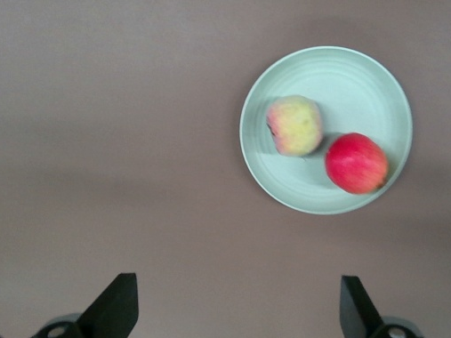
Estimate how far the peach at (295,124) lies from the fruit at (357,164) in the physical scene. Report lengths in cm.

The distance is about 8.8 cm.

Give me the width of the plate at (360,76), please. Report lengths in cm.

Just about 22.6 cm.

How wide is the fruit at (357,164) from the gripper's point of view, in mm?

I'd say 81 mm.

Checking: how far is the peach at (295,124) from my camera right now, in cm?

39.9 cm.

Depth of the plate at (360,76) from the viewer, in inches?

The camera is 17.8 in from the plate at (360,76).

